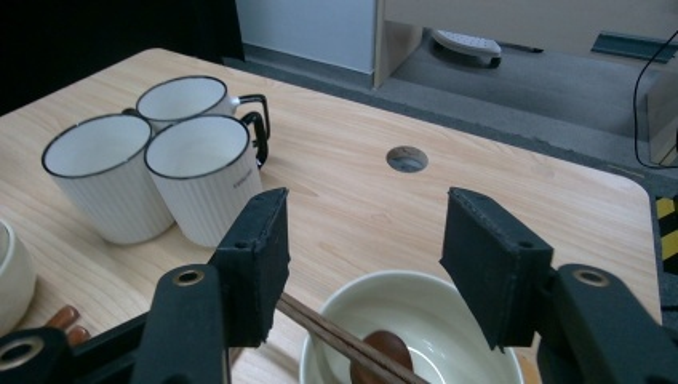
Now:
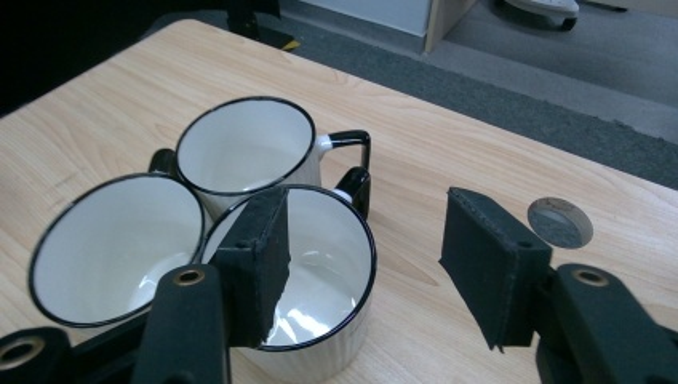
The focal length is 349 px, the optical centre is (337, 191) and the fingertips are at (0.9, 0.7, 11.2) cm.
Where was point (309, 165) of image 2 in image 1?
[220, 108]
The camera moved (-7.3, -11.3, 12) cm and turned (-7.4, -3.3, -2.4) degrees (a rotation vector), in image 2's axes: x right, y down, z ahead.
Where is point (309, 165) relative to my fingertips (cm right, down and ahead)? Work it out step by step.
Match in image 1: (220, 108)
Lens distortion: small
Corrected for the turn = (220, 108) rotated by (7.4, 3.3, 2.4) degrees = (242, 56)
Disparity in y = 56 - 165 = -109 px
Pixels from centre = 56 - 191 = -135 px
Depth = (focal length * move down - pixels from centre * move ahead) / disparity = (349 * (-11.3) - (-135) * 12) / (-109) = (-3943.7 - (-1620)) / (-109) = -2323.7 / (-109) = 21.3 cm
Right of the camera = (x - centre x) * depth / focal length = (309 - 337) * 21.3 / 349 = -1.7 cm
Down from the camera = (y - centre y) * depth / focal length = (165 - 191) * 21.3 / 349 = -1.6 cm
Offset = (right, down, depth) - fingertips = (-1.7, -1.6, 21.3) - (0.9, 0.7, 11.2) = (-2.6, -2.3, 10.1) cm
If I closed now, would that point be between the fingertips? no
